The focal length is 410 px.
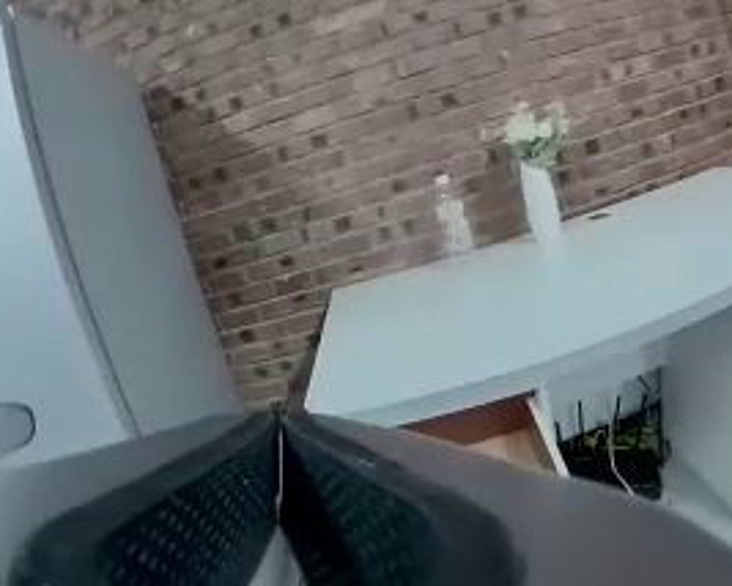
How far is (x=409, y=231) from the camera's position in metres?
1.09

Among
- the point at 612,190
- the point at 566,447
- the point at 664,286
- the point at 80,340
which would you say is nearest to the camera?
the point at 80,340

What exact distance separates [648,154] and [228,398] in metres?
1.33

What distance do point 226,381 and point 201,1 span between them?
1030mm

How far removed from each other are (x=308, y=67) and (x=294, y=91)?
2.92 inches

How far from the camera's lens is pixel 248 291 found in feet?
3.65

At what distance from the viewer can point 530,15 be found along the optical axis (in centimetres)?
93.6

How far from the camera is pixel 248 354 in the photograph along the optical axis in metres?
1.17

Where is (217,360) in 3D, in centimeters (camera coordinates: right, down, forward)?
(-37.4, 18.3, 104.0)

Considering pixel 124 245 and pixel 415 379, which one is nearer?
pixel 415 379

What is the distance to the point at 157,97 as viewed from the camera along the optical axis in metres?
0.94

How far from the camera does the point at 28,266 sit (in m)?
0.48

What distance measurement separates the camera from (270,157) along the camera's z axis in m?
1.01

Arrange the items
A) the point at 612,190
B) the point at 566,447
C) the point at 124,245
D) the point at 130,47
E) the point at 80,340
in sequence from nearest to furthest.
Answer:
the point at 80,340
the point at 124,245
the point at 130,47
the point at 612,190
the point at 566,447

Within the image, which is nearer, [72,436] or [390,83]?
[72,436]

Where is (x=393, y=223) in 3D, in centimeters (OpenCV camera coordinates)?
(7.4, -17.9, 107.7)

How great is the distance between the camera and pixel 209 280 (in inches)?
43.22

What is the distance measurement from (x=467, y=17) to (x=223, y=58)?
2.155 ft

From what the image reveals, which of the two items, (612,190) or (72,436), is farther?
(612,190)

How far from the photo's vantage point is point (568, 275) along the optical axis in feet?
2.52

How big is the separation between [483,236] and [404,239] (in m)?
0.21

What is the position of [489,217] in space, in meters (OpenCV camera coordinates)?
(0.328, -0.190, 1.087)

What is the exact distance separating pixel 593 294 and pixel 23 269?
88.1 cm
